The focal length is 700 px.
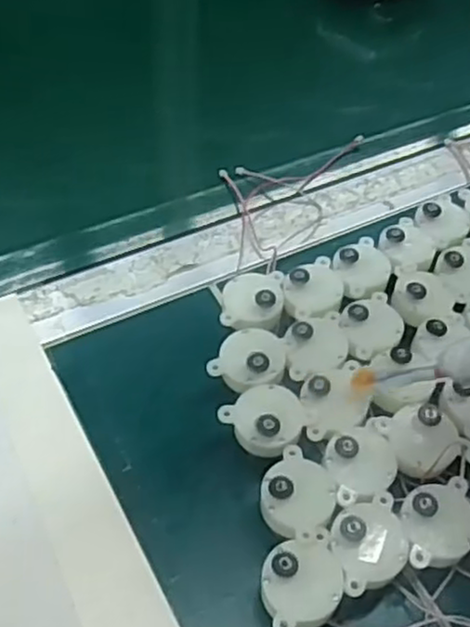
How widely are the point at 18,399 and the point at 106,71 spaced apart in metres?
0.65

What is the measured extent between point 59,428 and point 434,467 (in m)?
0.18

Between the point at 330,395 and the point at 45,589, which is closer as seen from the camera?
the point at 45,589

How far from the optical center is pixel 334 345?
0.35 metres

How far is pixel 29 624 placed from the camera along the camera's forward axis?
287mm

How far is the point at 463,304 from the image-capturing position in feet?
1.22

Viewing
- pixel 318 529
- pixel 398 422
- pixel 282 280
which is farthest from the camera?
pixel 282 280

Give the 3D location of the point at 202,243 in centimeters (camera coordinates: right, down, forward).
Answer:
(-2.0, -4.2, 42.2)

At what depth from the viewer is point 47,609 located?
29.1 centimetres

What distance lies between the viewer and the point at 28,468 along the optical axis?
32.8cm

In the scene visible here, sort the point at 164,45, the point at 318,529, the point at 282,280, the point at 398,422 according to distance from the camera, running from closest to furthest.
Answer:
the point at 318,529
the point at 398,422
the point at 282,280
the point at 164,45

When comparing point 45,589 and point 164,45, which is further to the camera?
point 164,45

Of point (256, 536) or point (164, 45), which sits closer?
point (256, 536)

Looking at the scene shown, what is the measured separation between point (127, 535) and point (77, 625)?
4.1cm

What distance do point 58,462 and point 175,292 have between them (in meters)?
0.12

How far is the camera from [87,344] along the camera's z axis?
0.38 meters

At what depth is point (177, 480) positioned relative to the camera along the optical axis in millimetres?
328

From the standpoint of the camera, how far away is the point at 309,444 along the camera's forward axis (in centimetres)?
32.0

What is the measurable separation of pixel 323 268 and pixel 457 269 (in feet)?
0.25

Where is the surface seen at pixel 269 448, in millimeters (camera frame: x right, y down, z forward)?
(16, 60, 315)

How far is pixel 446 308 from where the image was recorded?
367 millimetres

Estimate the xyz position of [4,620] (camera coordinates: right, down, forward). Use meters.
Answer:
(-0.093, 0.124, 0.288)

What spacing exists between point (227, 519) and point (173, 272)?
151 mm
